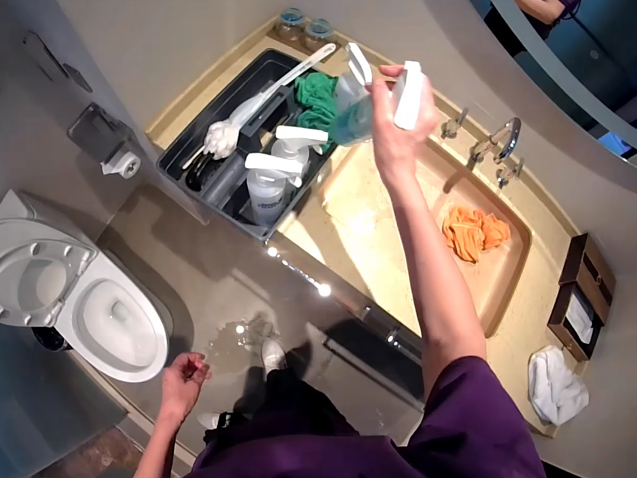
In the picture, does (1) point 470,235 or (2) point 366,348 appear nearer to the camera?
(1) point 470,235

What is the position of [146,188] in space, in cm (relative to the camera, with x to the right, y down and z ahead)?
(-84.3, -25.8, 140.6)

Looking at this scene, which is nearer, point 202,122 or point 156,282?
point 202,122

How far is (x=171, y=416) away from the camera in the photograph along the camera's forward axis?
41.2cm

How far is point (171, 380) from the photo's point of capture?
455 millimetres

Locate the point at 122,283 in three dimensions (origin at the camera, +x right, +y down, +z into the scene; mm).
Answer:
(-681, 154, 959)

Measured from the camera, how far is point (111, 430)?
1.132m

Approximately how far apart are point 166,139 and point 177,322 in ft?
2.909

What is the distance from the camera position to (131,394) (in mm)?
1244

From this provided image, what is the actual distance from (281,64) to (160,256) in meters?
1.044

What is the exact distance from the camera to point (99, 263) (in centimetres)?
95.6

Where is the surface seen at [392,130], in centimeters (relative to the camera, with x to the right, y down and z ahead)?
(8.5, -12.0, 33.9)

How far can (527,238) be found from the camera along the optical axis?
32.59 inches

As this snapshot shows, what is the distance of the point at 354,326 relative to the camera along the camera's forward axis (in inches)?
56.25

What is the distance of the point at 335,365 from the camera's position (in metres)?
1.353

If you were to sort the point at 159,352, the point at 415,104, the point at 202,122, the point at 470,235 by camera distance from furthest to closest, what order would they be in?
the point at 159,352, the point at 470,235, the point at 202,122, the point at 415,104

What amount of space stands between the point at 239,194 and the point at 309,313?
2.889ft

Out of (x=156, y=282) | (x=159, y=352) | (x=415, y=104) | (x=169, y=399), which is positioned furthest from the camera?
(x=156, y=282)

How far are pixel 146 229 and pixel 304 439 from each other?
1.392 meters

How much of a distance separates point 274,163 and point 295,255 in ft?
0.994

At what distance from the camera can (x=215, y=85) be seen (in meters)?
0.736

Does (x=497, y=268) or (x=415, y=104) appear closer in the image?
(x=415, y=104)

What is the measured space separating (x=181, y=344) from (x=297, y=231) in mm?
939
